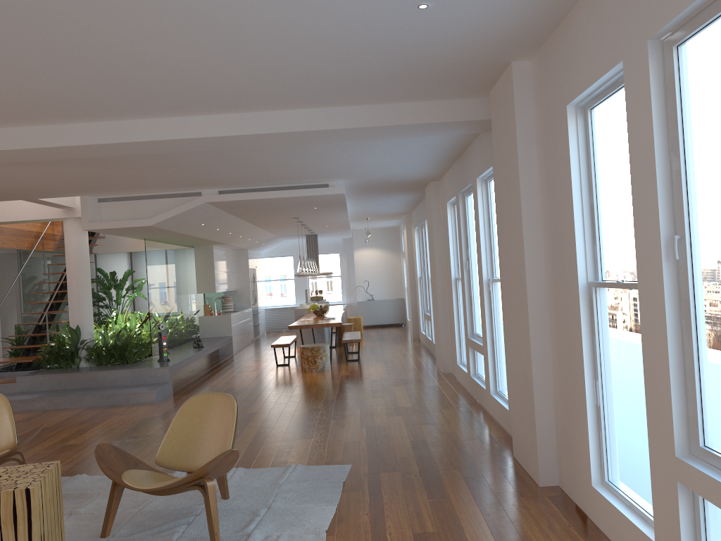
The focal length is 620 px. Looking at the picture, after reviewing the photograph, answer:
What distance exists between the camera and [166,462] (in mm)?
3981

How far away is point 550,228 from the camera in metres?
3.92

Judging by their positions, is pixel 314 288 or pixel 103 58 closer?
pixel 103 58

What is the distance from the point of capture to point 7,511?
10.0ft

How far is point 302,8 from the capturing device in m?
3.10

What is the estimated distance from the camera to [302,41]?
139 inches

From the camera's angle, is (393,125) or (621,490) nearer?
(621,490)

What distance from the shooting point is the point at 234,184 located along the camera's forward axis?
7893 millimetres

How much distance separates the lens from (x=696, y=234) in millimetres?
2394

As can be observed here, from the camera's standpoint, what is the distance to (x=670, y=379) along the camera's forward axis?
2510mm

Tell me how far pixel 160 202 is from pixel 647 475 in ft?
22.5

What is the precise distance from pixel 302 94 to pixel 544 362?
8.29 ft

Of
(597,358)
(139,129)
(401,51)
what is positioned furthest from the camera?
(139,129)

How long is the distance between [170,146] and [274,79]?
4.71ft

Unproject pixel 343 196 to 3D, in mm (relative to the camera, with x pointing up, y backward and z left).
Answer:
(993, -8431, 223)

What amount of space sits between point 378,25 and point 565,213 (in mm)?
1497

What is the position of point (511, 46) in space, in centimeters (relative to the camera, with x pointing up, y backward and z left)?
(137, -383, -93)

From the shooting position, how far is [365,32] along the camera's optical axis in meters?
3.45

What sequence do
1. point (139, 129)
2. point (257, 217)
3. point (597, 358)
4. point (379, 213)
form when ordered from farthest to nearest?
1. point (379, 213)
2. point (257, 217)
3. point (139, 129)
4. point (597, 358)

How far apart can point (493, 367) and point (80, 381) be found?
5.71m

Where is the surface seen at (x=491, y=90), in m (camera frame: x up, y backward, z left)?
(1.36, -4.73, -0.99)

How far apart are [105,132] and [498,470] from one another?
395 cm

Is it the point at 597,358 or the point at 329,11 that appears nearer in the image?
the point at 329,11
